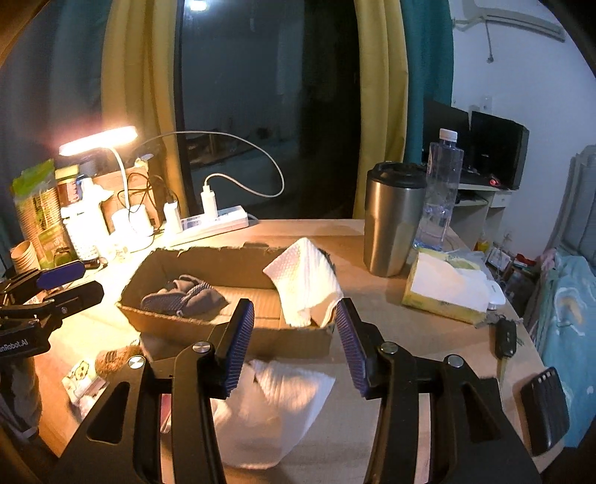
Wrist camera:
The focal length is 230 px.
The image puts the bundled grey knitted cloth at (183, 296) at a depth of 10.8 inches.
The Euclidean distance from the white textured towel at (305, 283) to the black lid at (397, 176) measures 7.1 inches.
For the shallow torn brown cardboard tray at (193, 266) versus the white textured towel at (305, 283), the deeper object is the shallow torn brown cardboard tray.
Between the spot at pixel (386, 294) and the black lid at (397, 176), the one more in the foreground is the black lid at (397, 176).
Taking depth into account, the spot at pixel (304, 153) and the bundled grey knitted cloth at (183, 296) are 30.6 inches apart.
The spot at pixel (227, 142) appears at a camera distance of 30.1 inches.
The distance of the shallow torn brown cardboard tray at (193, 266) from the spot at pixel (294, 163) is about 27.4 inches.
